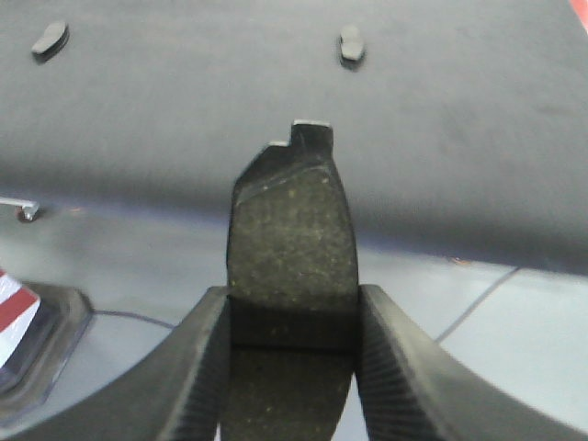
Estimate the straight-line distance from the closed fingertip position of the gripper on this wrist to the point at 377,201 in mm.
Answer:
368

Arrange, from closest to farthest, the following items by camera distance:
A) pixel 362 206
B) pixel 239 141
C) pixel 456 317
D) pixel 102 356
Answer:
pixel 362 206, pixel 239 141, pixel 102 356, pixel 456 317

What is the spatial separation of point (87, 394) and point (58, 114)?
89.7 centimetres

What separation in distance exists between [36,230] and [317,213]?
1.720 meters

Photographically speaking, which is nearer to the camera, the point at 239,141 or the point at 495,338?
the point at 239,141

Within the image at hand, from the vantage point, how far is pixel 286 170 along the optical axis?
0.116 meters

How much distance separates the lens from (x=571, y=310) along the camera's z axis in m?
1.366

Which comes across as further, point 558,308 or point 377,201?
point 558,308

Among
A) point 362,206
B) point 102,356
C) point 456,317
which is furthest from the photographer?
point 456,317

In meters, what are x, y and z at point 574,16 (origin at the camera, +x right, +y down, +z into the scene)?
(0.459, -0.312, 0.747)

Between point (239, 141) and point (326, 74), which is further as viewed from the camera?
point (326, 74)

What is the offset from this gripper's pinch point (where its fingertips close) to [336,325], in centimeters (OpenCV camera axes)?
(1.1, 0.2, 0.2)

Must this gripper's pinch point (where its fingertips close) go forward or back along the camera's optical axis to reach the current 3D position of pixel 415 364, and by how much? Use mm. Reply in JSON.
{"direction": "back", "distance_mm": 41}

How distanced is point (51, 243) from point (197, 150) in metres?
1.249

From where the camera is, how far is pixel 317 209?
0.377 feet

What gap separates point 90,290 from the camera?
1406mm

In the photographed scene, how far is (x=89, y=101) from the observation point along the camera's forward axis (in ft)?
1.943

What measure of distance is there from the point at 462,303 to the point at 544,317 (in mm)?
234

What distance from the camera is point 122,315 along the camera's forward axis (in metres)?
1.344

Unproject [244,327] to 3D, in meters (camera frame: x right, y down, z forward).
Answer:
(-0.013, 0.032, 0.119)

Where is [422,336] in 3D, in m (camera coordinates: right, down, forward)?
(0.025, 0.026, 0.090)

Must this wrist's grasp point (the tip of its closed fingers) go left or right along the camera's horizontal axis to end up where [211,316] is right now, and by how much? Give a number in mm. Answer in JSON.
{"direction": "left", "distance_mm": 18}

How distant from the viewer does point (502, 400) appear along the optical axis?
0.229ft

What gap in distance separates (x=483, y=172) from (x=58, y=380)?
1.204 metres

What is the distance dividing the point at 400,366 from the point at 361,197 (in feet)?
1.325

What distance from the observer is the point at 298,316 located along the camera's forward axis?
12.1cm

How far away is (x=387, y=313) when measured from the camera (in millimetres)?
98
